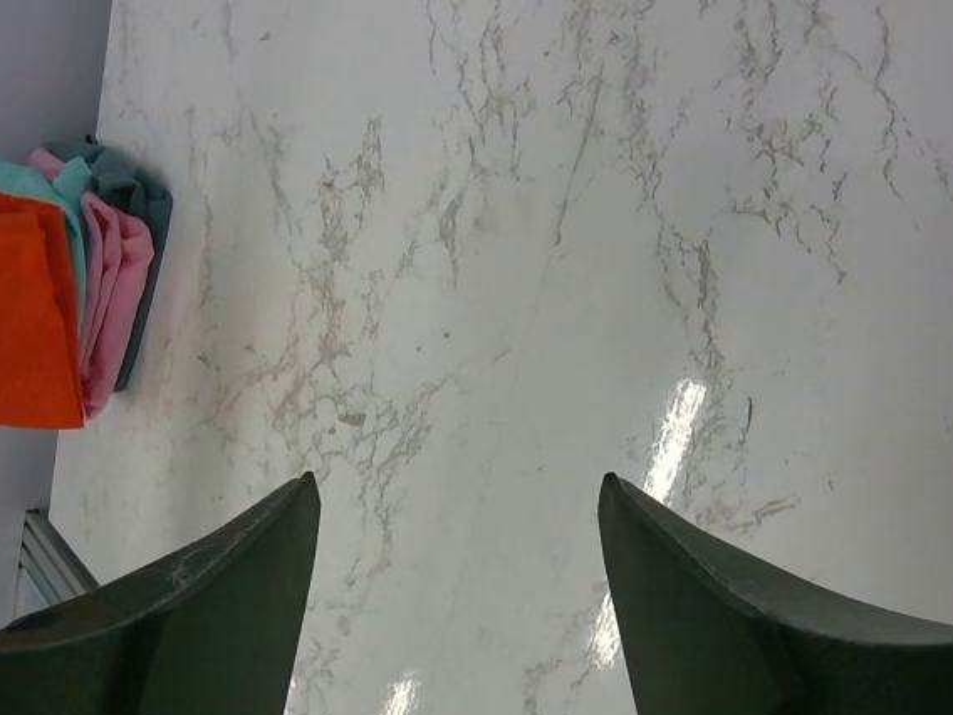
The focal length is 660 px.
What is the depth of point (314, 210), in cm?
44.2
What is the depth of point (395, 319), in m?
0.39
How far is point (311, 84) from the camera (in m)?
0.44
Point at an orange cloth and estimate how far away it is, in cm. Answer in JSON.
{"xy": [4, 286], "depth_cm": 48.9}
